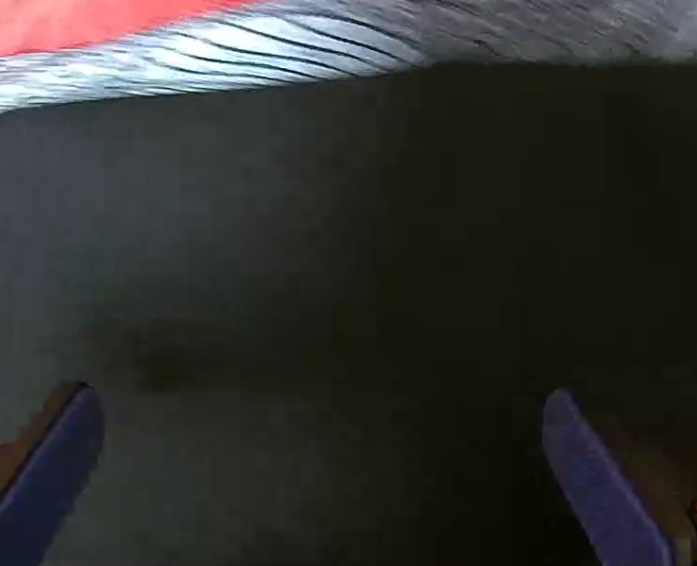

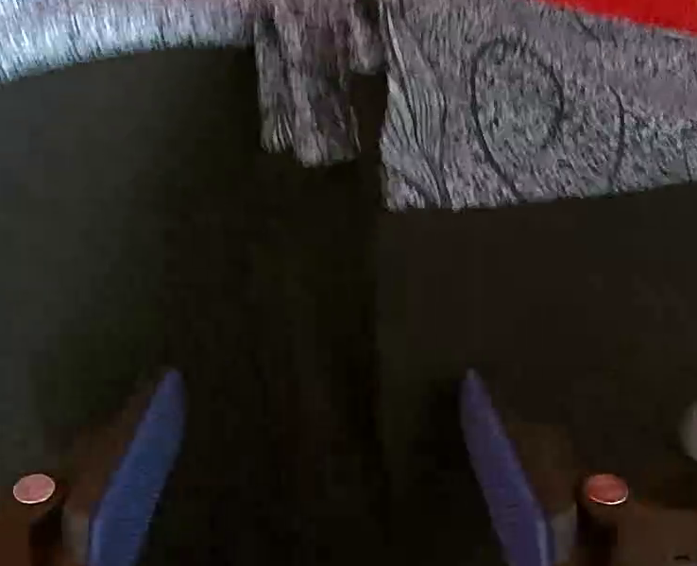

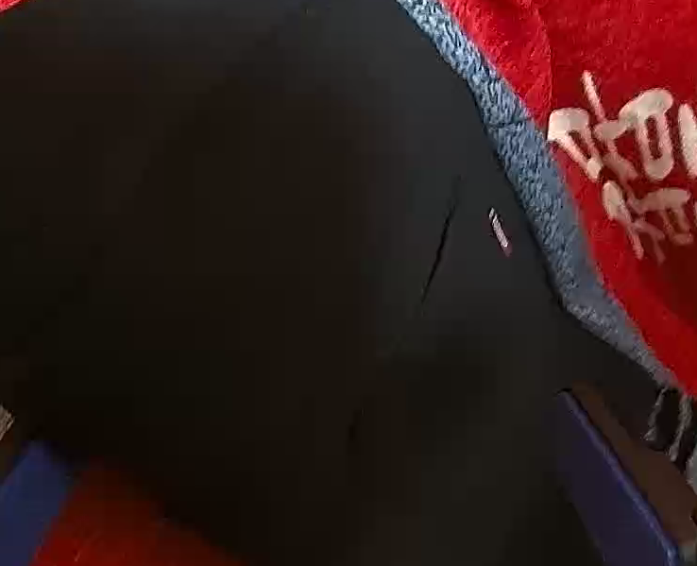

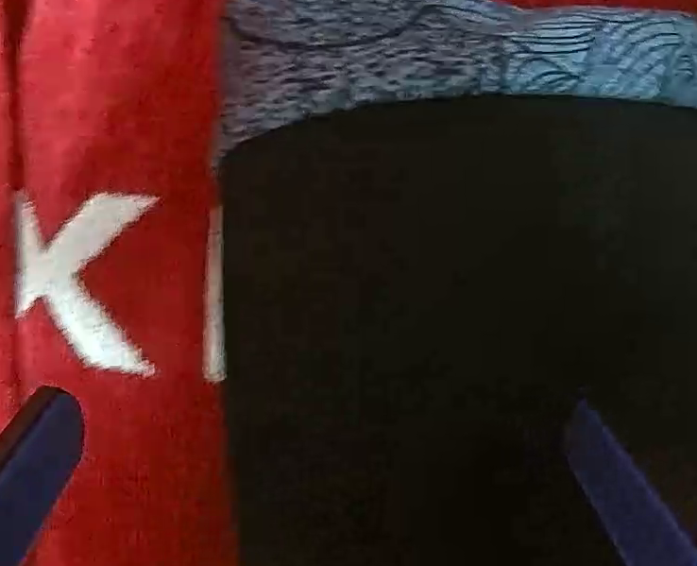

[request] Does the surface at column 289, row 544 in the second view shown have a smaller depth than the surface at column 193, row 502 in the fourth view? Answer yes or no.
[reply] Yes.
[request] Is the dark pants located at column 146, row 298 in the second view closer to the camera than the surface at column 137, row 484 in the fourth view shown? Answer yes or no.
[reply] Yes.
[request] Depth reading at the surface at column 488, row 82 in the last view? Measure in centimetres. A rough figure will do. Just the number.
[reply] 13
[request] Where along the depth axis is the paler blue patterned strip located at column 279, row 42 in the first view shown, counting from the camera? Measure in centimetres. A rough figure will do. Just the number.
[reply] 15
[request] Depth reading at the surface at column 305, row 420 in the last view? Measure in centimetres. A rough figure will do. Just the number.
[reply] 12
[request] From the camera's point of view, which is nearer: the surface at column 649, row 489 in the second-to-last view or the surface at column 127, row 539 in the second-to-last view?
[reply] surface at column 649, row 489 in the second-to-last view
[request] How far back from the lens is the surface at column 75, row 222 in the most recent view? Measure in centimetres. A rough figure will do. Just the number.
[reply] 16
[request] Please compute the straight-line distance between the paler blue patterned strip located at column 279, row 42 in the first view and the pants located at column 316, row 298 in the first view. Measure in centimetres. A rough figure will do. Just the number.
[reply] 7
